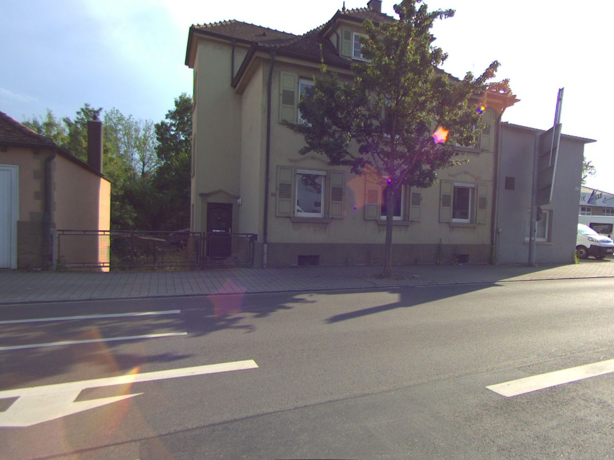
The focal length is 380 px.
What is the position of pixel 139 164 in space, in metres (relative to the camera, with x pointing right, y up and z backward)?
(-27.57, 10.36, -63.31)

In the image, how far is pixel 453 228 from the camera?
48.8 ft

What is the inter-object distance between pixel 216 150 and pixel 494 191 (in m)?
11.5

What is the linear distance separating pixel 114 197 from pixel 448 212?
2887 cm

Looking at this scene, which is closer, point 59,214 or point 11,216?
point 11,216

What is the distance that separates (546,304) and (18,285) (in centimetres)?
1090

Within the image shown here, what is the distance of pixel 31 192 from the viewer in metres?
10.0

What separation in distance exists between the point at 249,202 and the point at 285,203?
1436 millimetres

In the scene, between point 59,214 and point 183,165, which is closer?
point 59,214

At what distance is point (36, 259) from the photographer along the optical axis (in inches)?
397

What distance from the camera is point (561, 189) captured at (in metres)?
17.0

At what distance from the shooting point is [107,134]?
4063 cm

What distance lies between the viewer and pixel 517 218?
16041 millimetres

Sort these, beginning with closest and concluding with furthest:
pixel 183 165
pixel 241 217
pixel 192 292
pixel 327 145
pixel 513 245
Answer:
1. pixel 192 292
2. pixel 327 145
3. pixel 241 217
4. pixel 513 245
5. pixel 183 165

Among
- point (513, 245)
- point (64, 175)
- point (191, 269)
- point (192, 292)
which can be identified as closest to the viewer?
point (192, 292)

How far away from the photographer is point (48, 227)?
1014cm

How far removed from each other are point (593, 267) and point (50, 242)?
738 inches

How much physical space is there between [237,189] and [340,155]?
5.71m

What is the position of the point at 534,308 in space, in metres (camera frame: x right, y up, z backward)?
(4.37, -1.44, -7.12)

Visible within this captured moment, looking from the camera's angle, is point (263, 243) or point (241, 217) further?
point (241, 217)

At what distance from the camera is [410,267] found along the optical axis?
12.6 m

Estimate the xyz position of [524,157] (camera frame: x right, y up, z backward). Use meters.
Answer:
(9.39, 3.01, -16.04)

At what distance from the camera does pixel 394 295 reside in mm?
8274
